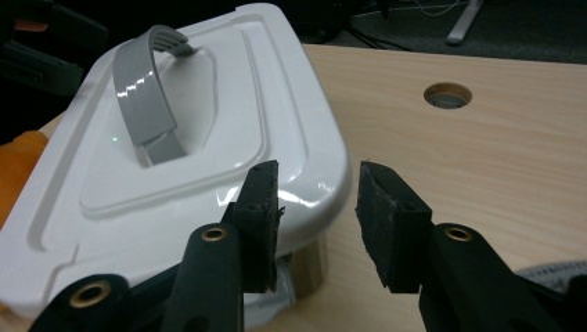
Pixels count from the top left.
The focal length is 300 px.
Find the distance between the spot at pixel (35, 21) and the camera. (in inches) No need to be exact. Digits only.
10
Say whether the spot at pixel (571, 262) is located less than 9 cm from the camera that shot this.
No.
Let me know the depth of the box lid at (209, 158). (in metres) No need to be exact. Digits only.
0.17
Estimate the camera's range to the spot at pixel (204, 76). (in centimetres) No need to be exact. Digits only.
22
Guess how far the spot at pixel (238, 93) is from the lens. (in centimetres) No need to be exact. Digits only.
20
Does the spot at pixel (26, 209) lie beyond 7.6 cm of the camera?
Yes.
